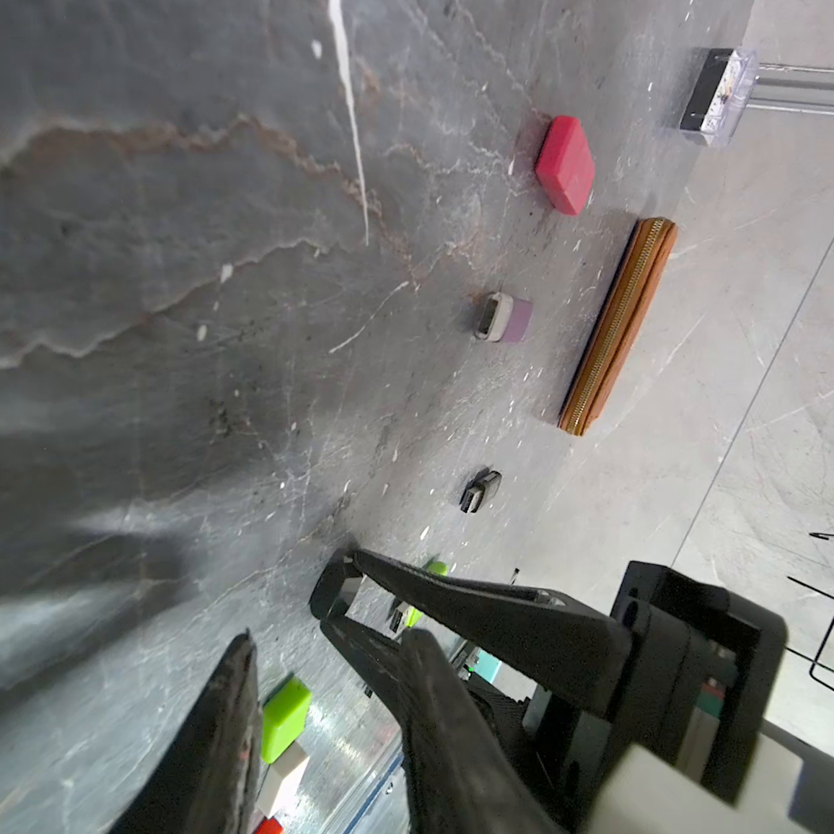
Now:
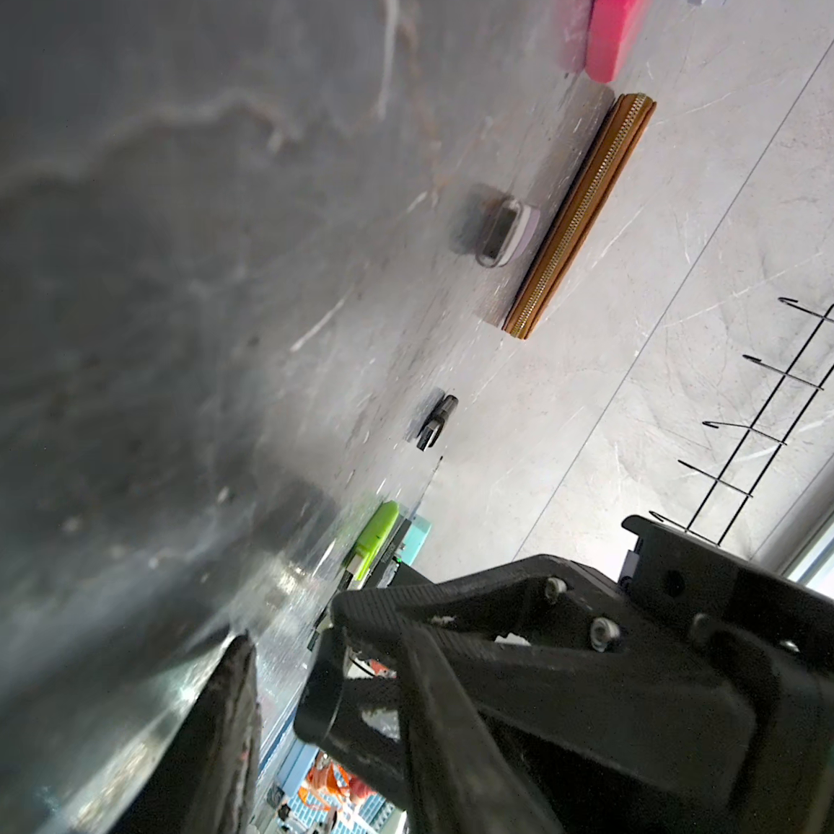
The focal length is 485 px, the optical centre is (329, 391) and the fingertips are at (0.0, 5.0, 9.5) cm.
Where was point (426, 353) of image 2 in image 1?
[443, 404]
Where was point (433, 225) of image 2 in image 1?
[420, 302]
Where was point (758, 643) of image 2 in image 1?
[654, 608]
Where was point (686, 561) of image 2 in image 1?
[640, 577]
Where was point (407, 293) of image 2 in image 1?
[408, 345]
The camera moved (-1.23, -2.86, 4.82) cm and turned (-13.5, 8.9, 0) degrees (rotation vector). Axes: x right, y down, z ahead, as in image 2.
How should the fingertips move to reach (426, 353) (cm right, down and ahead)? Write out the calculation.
Same point in image 1: (443, 404)
Lens distortion: small
Without the rotation = (443, 404) rotated by (13.5, -8.9, 0) degrees = (367, 289)
Shift in y = 289 − 353 = -64 px
Pixels from centre = 289 − 391 = -102 px
Depth = (focal length × move down − pixels from centre × move ahead) ÷ shift = (485 × (-2.86) − (-102) × 4.82) ÷ (-64) = (-1387.1 − (-491.64)) ÷ (-64) = -895.46 ÷ (-64) = 14.0 cm
Right of the camera = (x − centre x) × depth ÷ focal length = (426 − 329) × 14.0 ÷ 485 = 2.8 cm
Down from the camera = (y − centre y) × depth ÷ focal length = (353 − 391) × 14.0 ÷ 485 = -1.1 cm
Offset = (right, down, depth) − fingertips = (2.8, -1.1, 14.0) − (0.0, 5.0, 9.5) = (2.8, -6.1, 4.5) cm
Between the fingers? no
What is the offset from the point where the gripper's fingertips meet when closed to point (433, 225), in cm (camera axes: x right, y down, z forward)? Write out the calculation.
Same point in image 1: (420, 302)
Lens distortion: small
Without the rotation = (420, 302) rotated by (13.5, -8.9, 0) degrees = (347, 179)
Shift in x = 347 − 433 = -86 px
Pixels from centre = 347 − 329 = 18 px
Depth = (focal length × move right − pixels from centre × move ahead) ÷ shift = (485 × (-1.23) − 18 × 4.82) ÷ (-86) = (-596.55 − 86.76) ÷ (-86) = -683.31 ÷ (-86) = 7.9 cm
Right of the camera ≈ 1.7 cm
Down from the camera ≈ -2.5 cm
Offset = (right, down, depth) − fingertips = (1.7, -2.5, 7.9) − (0.0, 5.0, 9.5) = (1.7, -7.5, -1.6) cm
Between the fingers? no
